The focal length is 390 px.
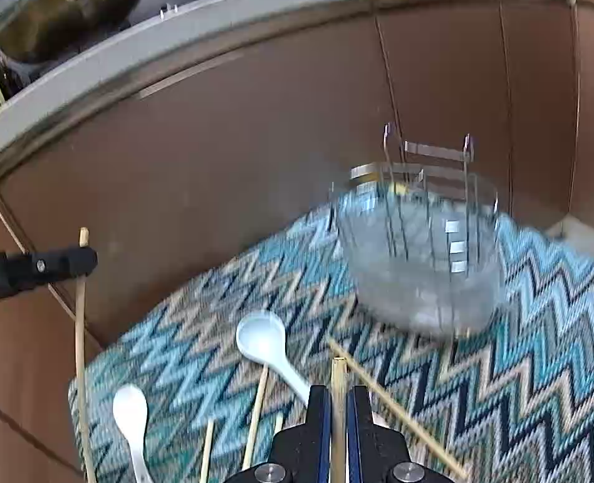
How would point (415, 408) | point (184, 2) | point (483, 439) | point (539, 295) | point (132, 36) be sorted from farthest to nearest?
1. point (184, 2)
2. point (132, 36)
3. point (539, 295)
4. point (415, 408)
5. point (483, 439)

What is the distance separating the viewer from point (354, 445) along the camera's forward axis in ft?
0.291

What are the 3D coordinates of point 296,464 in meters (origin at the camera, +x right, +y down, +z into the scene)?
(-0.001, 0.051, 0.078)

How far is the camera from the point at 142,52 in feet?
1.295

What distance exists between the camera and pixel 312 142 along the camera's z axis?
54.8 centimetres

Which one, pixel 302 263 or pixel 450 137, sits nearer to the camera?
pixel 302 263

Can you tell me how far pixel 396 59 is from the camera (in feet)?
1.778

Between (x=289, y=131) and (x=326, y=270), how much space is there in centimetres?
20.2

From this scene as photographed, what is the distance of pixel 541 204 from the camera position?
0.886m

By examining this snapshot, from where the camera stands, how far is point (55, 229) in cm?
43.4

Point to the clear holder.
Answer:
(423, 260)

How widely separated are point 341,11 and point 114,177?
374 millimetres

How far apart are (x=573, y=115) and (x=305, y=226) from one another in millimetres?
813

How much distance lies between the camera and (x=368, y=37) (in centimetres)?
50.9

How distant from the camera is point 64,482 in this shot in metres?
0.583

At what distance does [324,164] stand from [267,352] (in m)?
0.308

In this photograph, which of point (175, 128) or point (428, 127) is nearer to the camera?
point (175, 128)

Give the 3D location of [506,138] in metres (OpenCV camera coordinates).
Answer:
(0.437, -0.234, 0.720)
